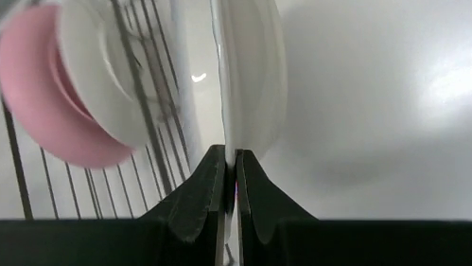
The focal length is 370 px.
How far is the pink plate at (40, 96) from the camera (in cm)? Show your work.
Real size ≈ 16.5 cm
Opposite edges: (13, 18), (90, 168)
Size in the image = √((90 − 13)² + (168 − 18)²) = 169 px
Distance from the camera = focal length × real size ÷ size in the image = 370 × 16.5 ÷ 169 = 36.1 cm
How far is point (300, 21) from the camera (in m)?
0.404
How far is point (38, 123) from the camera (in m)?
0.337
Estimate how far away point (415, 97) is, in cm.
34.4
